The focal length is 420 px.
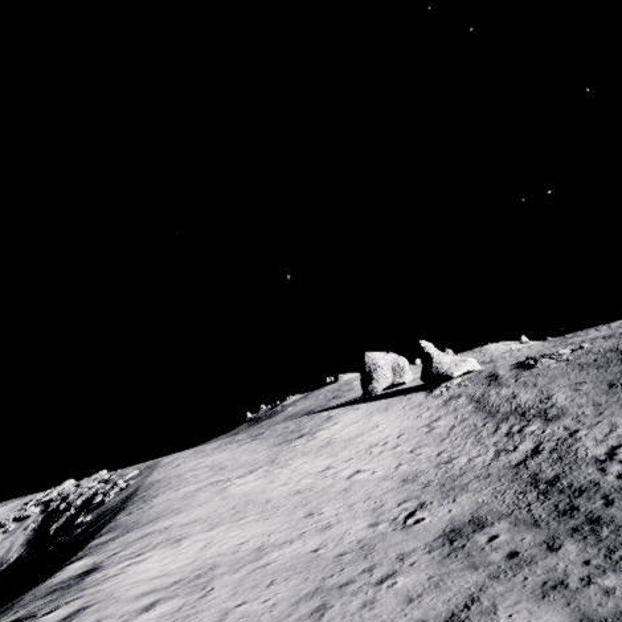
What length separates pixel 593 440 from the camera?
66.2 ft

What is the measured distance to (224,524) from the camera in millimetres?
21083

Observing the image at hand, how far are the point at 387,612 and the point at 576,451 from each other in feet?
52.0

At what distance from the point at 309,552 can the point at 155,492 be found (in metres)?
21.4

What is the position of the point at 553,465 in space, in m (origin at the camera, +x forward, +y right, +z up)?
(18.60, 11.71, -7.55)

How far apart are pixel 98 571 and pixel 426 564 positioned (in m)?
14.1

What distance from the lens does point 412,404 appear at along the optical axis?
43822 mm

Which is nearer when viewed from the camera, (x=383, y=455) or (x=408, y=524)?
(x=408, y=524)

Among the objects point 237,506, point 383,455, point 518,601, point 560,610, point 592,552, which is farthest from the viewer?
point 383,455

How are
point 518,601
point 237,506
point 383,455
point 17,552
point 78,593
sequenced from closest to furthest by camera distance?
1. point 518,601
2. point 78,593
3. point 237,506
4. point 383,455
5. point 17,552

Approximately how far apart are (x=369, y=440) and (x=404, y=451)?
5831 mm

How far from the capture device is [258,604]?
1105 centimetres

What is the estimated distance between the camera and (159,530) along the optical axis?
22050 mm

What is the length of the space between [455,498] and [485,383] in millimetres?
27573

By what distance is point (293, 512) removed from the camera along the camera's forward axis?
21.3m

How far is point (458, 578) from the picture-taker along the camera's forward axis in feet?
31.5

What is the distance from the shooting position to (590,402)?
88.0 ft

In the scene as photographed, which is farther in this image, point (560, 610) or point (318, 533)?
point (318, 533)

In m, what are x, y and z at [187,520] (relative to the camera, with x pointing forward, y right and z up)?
(22.91, -6.68, -11.72)

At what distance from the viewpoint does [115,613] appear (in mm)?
12513

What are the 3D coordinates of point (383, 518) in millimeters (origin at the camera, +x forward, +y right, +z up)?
(17574, 3216, -9281)

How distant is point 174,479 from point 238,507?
13.5 meters

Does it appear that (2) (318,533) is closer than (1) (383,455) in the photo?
Yes
